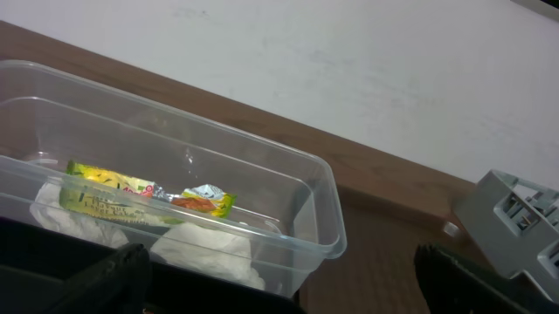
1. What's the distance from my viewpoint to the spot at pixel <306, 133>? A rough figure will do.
60 cm.
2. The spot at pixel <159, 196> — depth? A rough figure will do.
27 cm.
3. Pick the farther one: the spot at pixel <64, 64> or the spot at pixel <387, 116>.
The spot at pixel <387, 116>.
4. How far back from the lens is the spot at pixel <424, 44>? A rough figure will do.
54 cm.
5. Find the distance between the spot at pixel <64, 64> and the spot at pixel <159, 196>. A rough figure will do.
40 cm.
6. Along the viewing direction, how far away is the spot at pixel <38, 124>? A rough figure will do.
29 cm.
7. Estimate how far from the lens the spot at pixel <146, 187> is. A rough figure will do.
27 cm.
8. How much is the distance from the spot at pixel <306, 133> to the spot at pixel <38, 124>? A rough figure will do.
43 cm.
